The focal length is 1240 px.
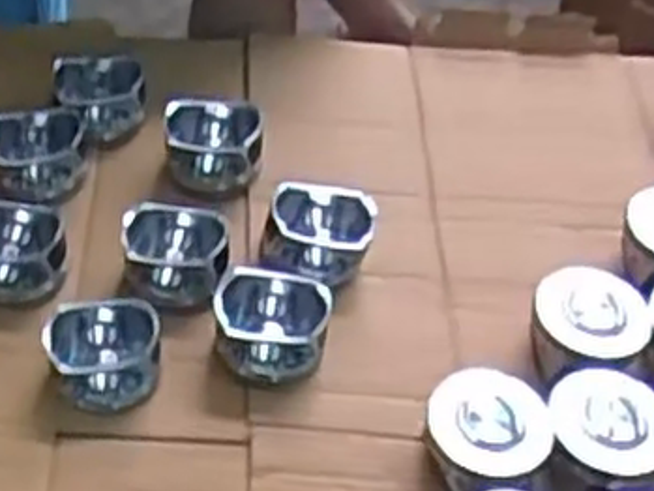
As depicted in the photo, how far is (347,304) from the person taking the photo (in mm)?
896

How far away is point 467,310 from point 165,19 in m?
0.881

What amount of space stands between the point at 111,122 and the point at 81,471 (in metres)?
0.295

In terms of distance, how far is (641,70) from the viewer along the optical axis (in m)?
1.092

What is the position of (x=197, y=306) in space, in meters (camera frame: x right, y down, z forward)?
(-0.092, 0.043, 0.880)

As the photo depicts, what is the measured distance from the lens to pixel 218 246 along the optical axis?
0.892m

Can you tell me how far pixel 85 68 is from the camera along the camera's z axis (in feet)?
3.206

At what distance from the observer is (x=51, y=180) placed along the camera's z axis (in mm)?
934

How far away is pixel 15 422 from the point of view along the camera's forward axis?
0.812 m

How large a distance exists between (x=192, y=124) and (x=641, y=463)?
0.394 meters

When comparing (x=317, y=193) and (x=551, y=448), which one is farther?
(x=317, y=193)

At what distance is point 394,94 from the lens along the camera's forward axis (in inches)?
41.66

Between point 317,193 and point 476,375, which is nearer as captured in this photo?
point 476,375

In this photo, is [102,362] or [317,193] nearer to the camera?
[102,362]

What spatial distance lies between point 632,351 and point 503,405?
106 mm

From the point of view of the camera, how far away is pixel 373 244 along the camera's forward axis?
928mm

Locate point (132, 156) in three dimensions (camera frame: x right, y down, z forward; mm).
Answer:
(-153, -70, 963)

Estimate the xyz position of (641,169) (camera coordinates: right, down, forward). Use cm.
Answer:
(24.4, -6.1, 102.3)

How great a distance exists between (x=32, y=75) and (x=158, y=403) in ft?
1.055

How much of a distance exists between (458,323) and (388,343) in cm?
5.9

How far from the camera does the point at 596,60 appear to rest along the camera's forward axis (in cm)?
110.2
